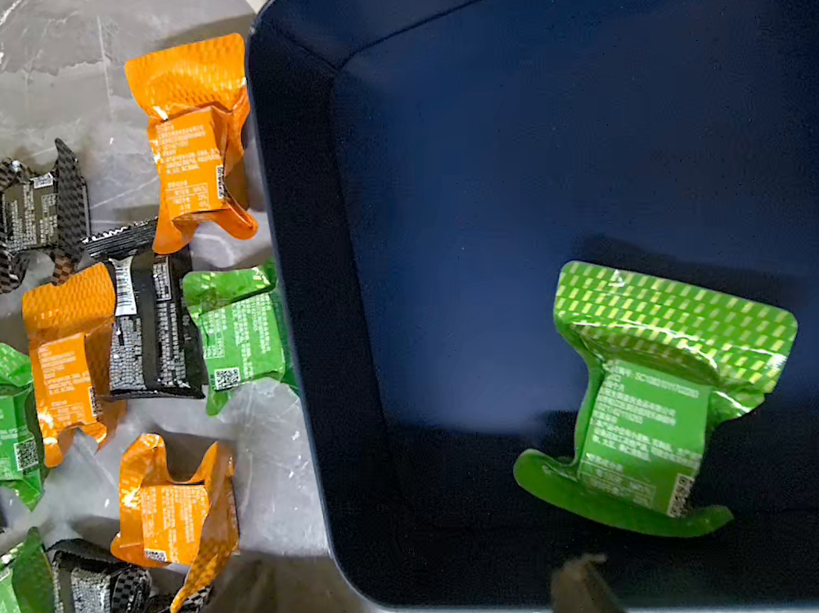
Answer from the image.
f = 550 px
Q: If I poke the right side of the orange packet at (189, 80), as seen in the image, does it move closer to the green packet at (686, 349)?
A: No
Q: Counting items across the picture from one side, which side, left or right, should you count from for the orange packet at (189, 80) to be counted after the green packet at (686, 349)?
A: Right
